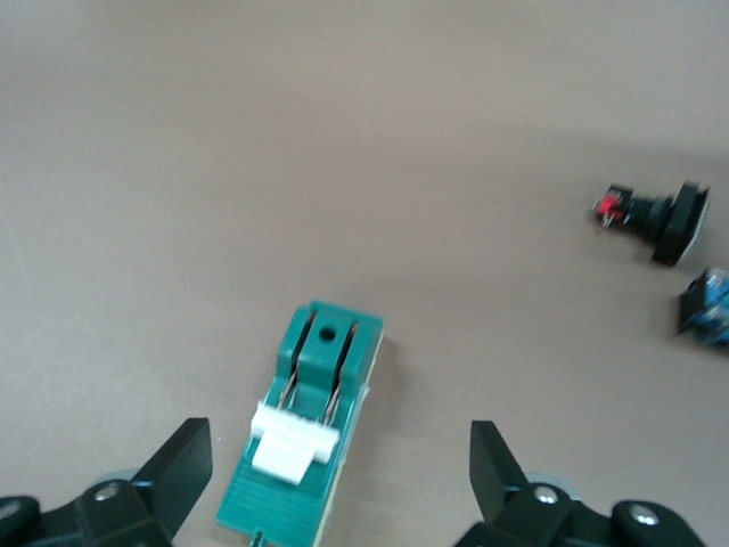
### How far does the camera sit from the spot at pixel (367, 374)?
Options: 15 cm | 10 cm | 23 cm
23 cm

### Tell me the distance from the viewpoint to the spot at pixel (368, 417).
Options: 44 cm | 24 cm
24 cm

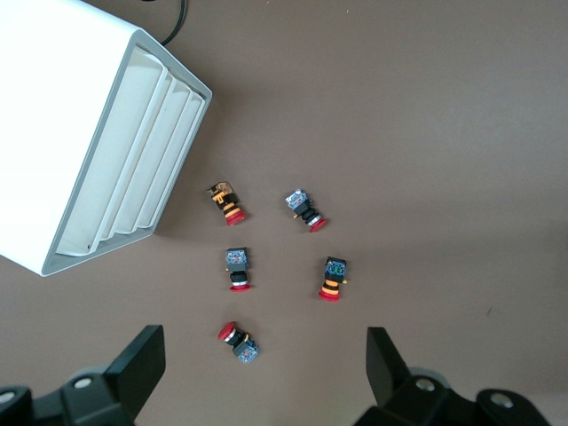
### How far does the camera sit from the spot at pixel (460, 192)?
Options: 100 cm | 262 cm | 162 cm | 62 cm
62 cm

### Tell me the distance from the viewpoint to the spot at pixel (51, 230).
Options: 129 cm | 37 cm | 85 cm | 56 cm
37 cm

